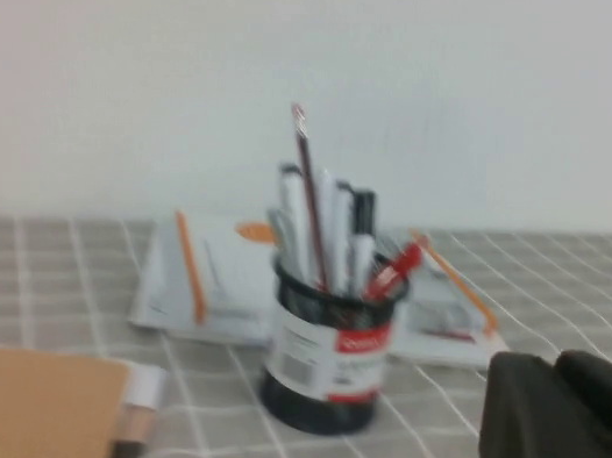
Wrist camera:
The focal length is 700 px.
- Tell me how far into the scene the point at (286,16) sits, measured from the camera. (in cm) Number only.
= 68.8
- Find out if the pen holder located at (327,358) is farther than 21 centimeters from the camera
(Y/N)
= Y
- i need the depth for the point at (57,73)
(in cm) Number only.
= 64.0
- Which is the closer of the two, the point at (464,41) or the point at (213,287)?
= point at (213,287)
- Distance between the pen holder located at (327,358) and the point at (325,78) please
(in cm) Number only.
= 38.0
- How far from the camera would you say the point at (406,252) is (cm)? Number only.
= 47.5
